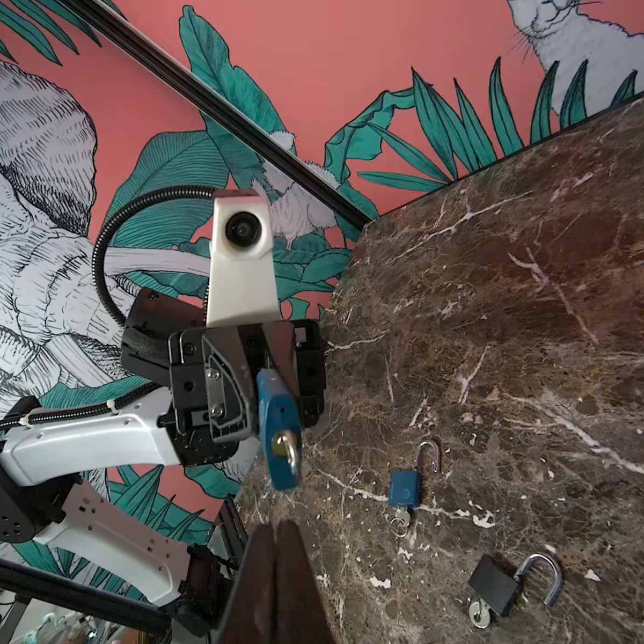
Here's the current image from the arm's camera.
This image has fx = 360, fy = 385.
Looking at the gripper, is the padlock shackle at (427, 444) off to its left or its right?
right
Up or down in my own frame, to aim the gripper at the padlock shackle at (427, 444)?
down
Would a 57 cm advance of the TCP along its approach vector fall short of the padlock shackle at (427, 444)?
no
